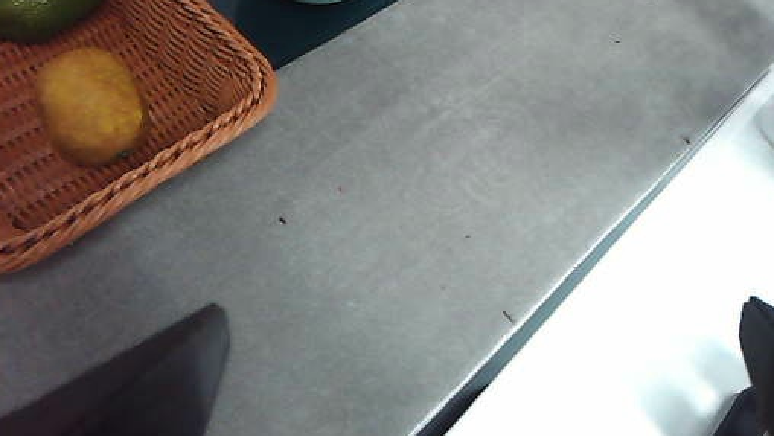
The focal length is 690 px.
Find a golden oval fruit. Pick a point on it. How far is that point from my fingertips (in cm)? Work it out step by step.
Where the fingertips would meet: at (492, 319), depth ≈ 12.3 cm
Golden oval fruit: at (89, 105), depth ≈ 39.5 cm
Ahead = object depth - fingertip depth = 39.5 - 12.3 = 27.2 cm
Right of the fingertips ≈ -22.7 cm
Down from the fingertips ≈ -5.7 cm
Distance = √(ahead² + right² + down²) = √(27.2² + (-22.7)² + (-5.7)²) = 35.9 cm
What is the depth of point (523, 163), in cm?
51.1
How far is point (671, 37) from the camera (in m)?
0.617
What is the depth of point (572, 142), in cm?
53.2
